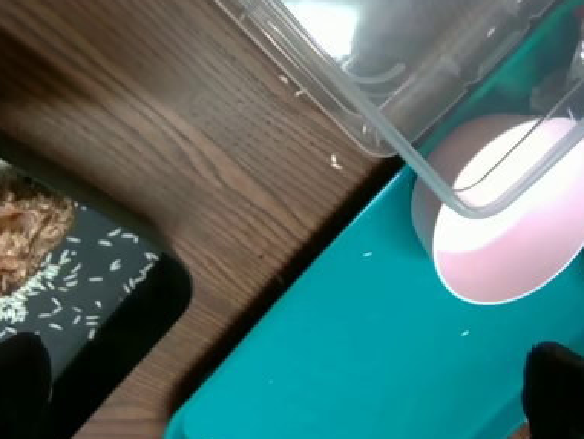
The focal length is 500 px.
- L/R offset from the gripper to the teal tray at (370,373): Right 61 millimeters
- up-down alignment to the teal tray at (370,373), tool frame: Down 218 millimeters
- the black tray at (144,306) lateral position vs fingertips: Left 78 millimeters
- fingertips to the teal tray at (370,373) along approach axis: 201 millimeters
- the brown chunk at (16,227) distance from fingertips: 171 millimeters
- the black tray at (144,306) offset from the fingertips along pointing direction: 143 millimeters
